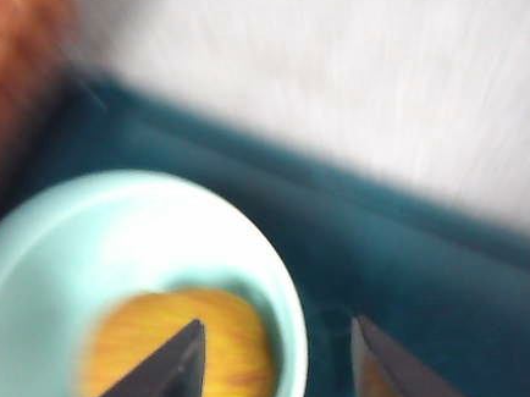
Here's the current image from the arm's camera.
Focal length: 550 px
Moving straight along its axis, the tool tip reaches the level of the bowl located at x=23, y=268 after 0.07 metres.
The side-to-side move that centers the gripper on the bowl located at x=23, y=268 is 0.09 metres left.
